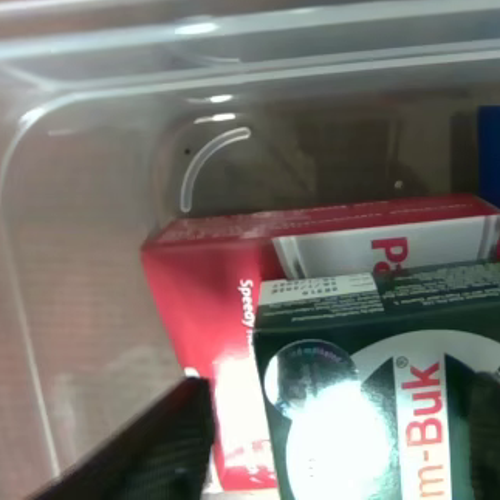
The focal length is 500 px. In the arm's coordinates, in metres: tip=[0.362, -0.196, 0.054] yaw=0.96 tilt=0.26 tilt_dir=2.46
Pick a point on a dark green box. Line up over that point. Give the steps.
Dark green box: pixel (376, 342)
Going straight down, the gripper lands at: (321, 389)
Error right in the picture: about 0.010 m
Error up in the picture: about 0.010 m
Picture right, in the arm's axes = (cos(yaw), sin(yaw)) = (cos(0.96), sin(0.96)) = (0.574, 0.819)
Picture up, in the arm's axes = (-sin(yaw), cos(yaw)) = (-0.819, 0.574)
Move = error right * picture right + error up * picture up = 0.010 * (0.574, 0.819) + 0.010 * (-0.819, 0.574) = (-0.002, 0.014) m
Goal = tip + move = (0.362, -0.196) + (-0.002, 0.014) = (0.360, -0.182) m
Length of the move = sqrt((-0.002)^2 + 0.014^2) = 0.014 m
Lined up already (within 0.02 m)? 0.014 < 0.02, so yes
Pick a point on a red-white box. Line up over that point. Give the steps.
Red-white box: pixel (211, 257)
Going straight down, the gripper lands at: (321, 389)
Error right in the picture: about -0.025 m
Error up in the picture: about 0.020 m
Picture right, in the arm's axes = (cos(yaw), sin(yaw)) = (cos(0.96), sin(0.96)) = (0.574, 0.819)
Picture up, in the arm's axes = (-sin(yaw), cos(yaw)) = (-0.819, 0.574)
Move = error right * picture right + error up * picture up = -0.025 * (0.574, 0.819) + 0.020 * (-0.819, 0.574) = (-0.031, -0.009) m
Goal = tip + move = (0.362, -0.196) + (-0.031, -0.009) = (0.331, -0.205) m
Length of the move = sqrt((-0.031)^2 + (-0.009)^2) = 0.032 m
Lined up already (within 0.02 m)? 0.032 >= 0.02, so no
